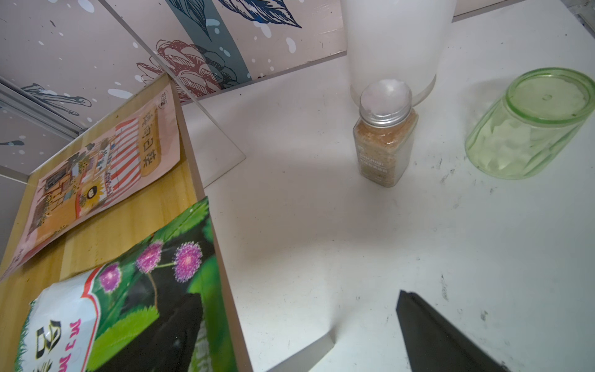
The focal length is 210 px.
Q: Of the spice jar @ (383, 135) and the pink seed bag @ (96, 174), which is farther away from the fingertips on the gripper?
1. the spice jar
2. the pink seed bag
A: 2.
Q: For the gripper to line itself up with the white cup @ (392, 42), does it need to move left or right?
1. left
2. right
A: 2.
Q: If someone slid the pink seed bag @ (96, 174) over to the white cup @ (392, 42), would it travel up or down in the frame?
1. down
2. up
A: 2.
